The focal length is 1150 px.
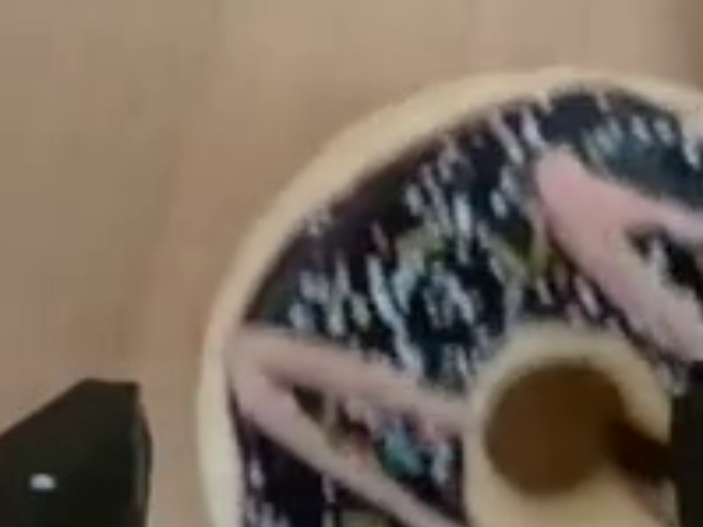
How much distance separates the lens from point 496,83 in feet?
0.414

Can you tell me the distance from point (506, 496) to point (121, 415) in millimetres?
51

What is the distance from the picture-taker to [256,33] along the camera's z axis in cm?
14.2

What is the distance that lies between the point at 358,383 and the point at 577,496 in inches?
1.09

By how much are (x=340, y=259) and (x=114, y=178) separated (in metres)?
0.038

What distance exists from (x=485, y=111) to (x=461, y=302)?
0.066 feet

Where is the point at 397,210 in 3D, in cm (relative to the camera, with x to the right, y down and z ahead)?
(0.5, -0.6, 12.0)

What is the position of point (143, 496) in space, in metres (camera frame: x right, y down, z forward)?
(-0.018, 0.020, 0.098)

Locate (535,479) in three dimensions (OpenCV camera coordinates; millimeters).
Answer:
(20, 24, 129)

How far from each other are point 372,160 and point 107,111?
0.129 ft

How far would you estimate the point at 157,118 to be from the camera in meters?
0.143

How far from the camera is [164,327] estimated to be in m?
0.145

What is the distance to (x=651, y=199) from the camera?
0.121 metres

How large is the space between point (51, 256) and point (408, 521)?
0.056 meters

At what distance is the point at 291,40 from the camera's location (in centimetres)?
14.2

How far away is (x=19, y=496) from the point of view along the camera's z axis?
7.4 centimetres

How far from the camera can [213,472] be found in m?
0.126

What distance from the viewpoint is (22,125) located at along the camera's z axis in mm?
142
